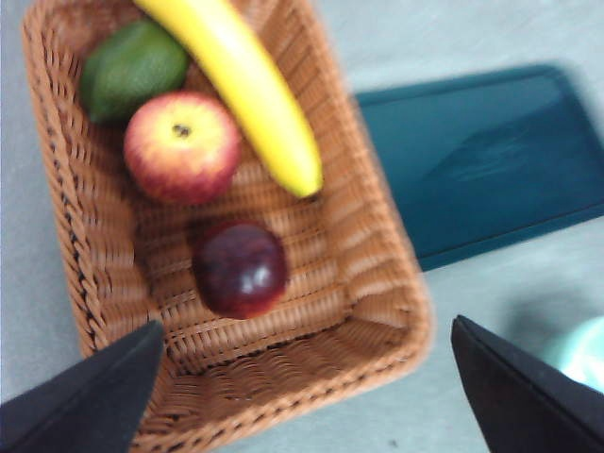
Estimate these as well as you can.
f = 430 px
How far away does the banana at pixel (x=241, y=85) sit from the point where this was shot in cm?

The distance from the camera to the banana at pixel (x=241, y=85) comes out to 28.3 cm.

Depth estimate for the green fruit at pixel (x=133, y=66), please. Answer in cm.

The distance from the camera to the green fruit at pixel (x=133, y=66) comes out to 27.2 cm.

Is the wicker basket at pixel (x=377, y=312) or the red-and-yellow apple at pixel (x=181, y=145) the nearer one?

Comparing the wicker basket at pixel (x=377, y=312) with the red-and-yellow apple at pixel (x=181, y=145), the nearer to the camera is the red-and-yellow apple.

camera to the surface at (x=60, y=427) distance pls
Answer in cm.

The surface at (x=60, y=427) has a depth from the camera of 8.0 cm.

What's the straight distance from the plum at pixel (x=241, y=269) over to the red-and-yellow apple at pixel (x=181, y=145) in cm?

The Euclidean distance from the plum at pixel (x=241, y=269) to the red-and-yellow apple at pixel (x=181, y=145) measures 7.9 cm.

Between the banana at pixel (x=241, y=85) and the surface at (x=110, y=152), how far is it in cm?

distance from the surface at (x=110, y=152) to the banana at pixel (x=241, y=85) is roughly 9.9 cm

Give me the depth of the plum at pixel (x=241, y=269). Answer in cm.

The plum at pixel (x=241, y=269) has a depth from the camera of 24.4 cm.

